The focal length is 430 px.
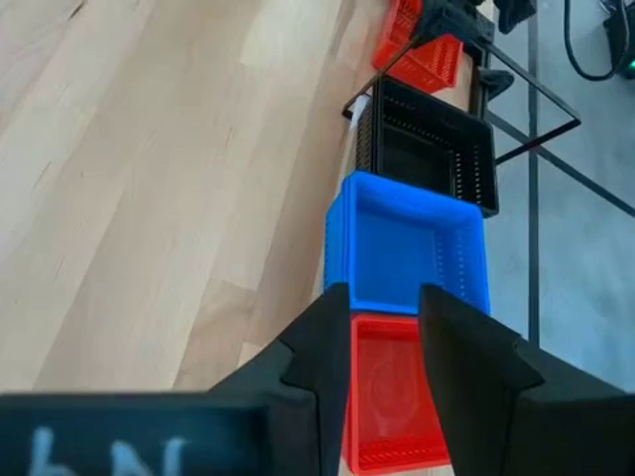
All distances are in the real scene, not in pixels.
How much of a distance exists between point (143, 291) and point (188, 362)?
6.8 centimetres

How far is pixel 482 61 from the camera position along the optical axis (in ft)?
2.129

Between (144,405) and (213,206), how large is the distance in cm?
37.5

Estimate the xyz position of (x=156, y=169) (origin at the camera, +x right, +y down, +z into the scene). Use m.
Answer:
(-0.141, -0.060, 0.382)

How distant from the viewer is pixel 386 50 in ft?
1.761

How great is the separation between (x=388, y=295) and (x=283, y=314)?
0.099m

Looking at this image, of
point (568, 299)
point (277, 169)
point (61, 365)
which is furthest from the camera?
point (568, 299)

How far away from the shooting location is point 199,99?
425 mm

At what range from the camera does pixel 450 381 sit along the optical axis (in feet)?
0.285

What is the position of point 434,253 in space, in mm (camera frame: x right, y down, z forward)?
(122, 16, 430)

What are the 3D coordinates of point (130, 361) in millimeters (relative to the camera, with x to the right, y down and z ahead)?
(-143, 95, 336)

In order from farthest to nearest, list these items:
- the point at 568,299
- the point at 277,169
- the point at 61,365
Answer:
1. the point at 568,299
2. the point at 277,169
3. the point at 61,365

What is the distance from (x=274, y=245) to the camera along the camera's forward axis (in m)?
0.416

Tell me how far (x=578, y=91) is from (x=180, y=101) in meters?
2.738

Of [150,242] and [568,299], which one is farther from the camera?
[568,299]

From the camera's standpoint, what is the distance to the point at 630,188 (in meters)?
2.388

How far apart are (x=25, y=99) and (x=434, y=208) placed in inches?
14.09

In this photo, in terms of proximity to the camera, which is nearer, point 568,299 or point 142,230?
point 142,230

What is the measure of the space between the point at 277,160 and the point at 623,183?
105.97 inches

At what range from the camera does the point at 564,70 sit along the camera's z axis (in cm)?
238.5

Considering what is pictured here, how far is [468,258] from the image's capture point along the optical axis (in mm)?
406

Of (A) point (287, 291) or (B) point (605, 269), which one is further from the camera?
(B) point (605, 269)

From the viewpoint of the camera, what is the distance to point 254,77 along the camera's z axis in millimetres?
464
